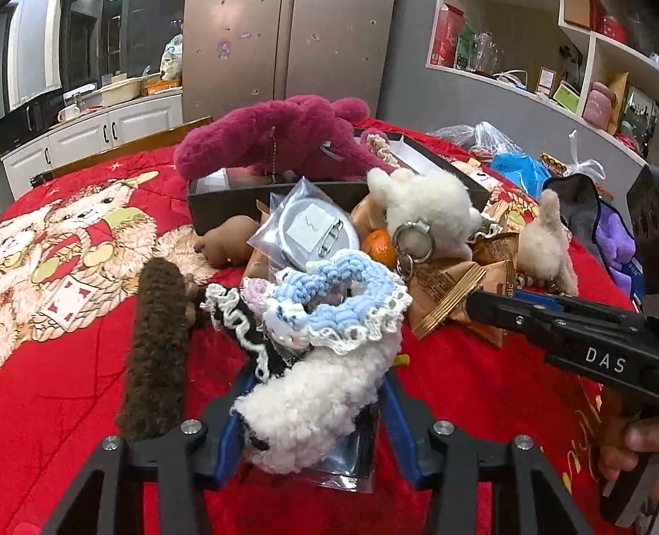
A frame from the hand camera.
(1) The spot at pixel (84,190) — depth in cm? Leave out the unit.
Solution: 27.6
(2) Now find how far the spot at pixel (219,375) is from the spot at pixel (343,185). Answer in cm. Leave out the unit.
Solution: 17.0
(3) Range to the spot at pixel (343,185) in cm? Leave out the unit.
Solution: 22.7
(4) Measure the straight-line distance from the spot at pixel (84,190) to the spot at pixel (347,322). Answer in cm. Leave out the unit.
Solution: 41.3
(5) What's the depth of the spot at pixel (240,237) in this frame in cm? Leave out the unit.
Solution: 18.3
